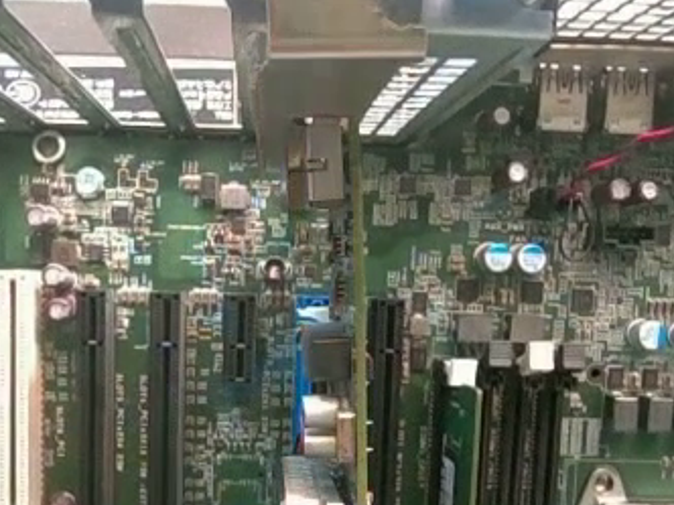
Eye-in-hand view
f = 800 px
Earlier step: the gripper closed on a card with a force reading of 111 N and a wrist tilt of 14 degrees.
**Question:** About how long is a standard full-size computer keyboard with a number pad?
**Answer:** A full-size keyboard is usually about 45 cm long.

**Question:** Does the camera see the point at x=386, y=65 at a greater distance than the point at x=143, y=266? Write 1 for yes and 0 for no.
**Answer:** 0

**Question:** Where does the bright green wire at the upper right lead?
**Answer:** The wire at the upper right is red or pink, not green, and it runs off the right edge of the photo.

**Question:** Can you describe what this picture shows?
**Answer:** It shows the inside of a computer, with a green circuit board, dark expansion slots, a card standing on edge, and metal case parts along the top.

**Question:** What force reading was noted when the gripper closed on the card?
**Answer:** The force reading was 111 N.

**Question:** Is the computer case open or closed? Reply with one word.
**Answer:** Open

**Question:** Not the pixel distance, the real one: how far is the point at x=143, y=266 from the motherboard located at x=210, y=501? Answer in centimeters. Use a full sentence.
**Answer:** distance from the point at x=143, y=266 to the motherboard located at x=210, y=501 is roughly 7.1 centimetres

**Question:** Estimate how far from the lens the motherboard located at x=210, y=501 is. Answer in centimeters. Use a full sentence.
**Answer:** The estimated depth of the motherboard located at x=210, y=501 from the camera is 22.5 centimetres.

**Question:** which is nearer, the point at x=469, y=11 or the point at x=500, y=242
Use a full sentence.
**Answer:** Between the point at x=469, y=11 and the point at x=500, y=242, the one more in the foreground is the point at x=469, y=11.

